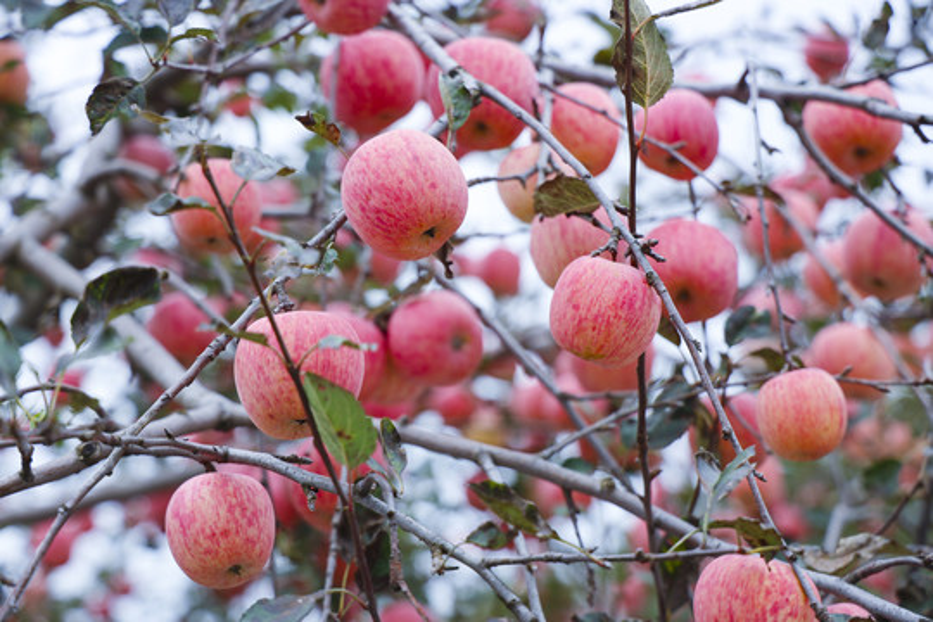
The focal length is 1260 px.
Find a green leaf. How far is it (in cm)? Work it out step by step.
Position in the image: (341, 420)
Edge pixels: (310, 374), (365, 460)
Span in the image = √((365 − 310)² + (460 − 374)²) = 102 px
True span ≈ 6.3 cm
Depth = focal length × true span ÷ span in the image = 1260 × 6.3 ÷ 102 = 77.8 cm
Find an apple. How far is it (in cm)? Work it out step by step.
Position in the image: (405, 194)
Edge pixels: (377, 137), (431, 253)
Span in the image = √((431 − 377)² + (253 − 137)²) = 128 px
True span ≈ 8.6 cm
Depth = focal length × true span ÷ span in the image = 1260 × 8.6 ÷ 128 = 84.7 cm
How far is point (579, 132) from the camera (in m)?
1.11
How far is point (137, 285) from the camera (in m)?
0.84
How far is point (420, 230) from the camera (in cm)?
85.9
